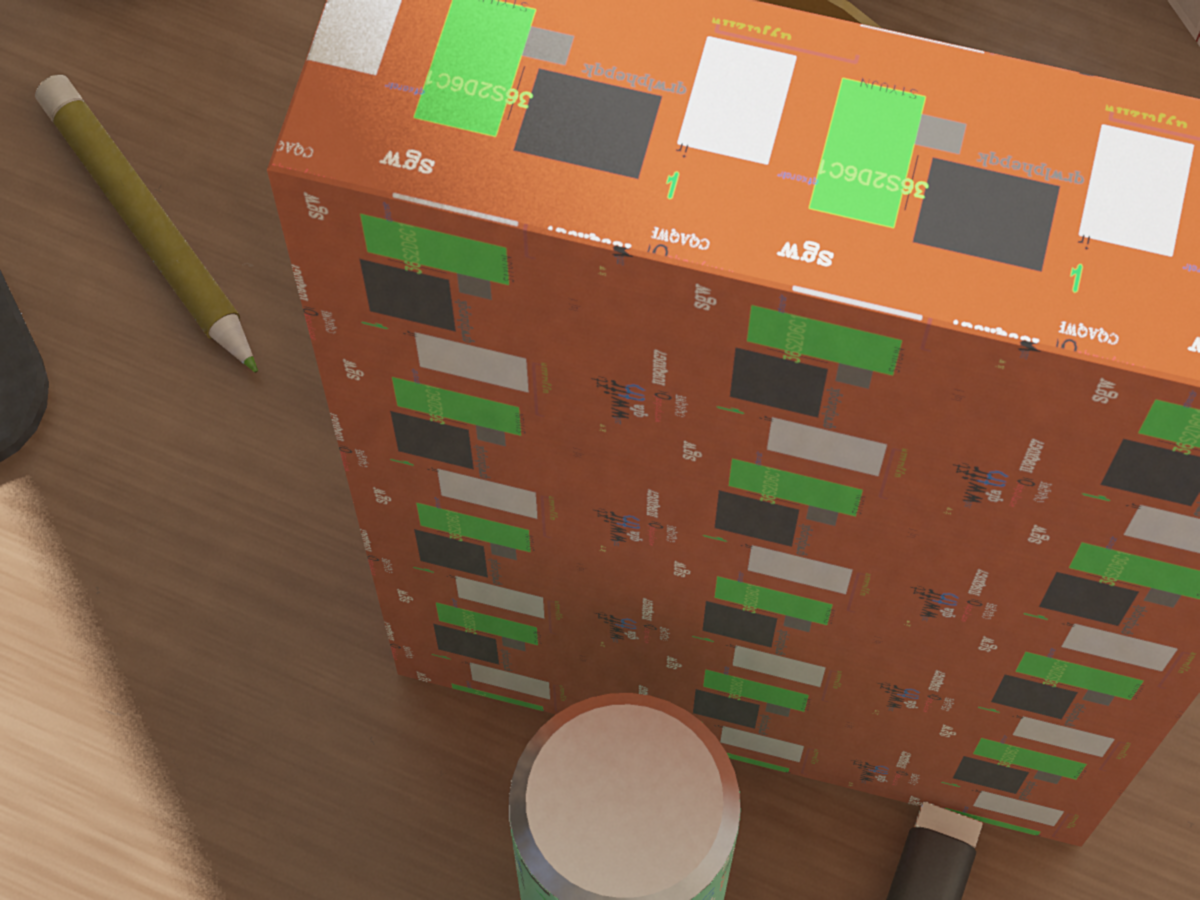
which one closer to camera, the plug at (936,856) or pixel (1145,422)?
pixel (1145,422)
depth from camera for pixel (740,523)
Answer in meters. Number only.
0.537
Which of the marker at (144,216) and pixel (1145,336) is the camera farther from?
marker at (144,216)
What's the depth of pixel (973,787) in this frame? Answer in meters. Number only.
0.672
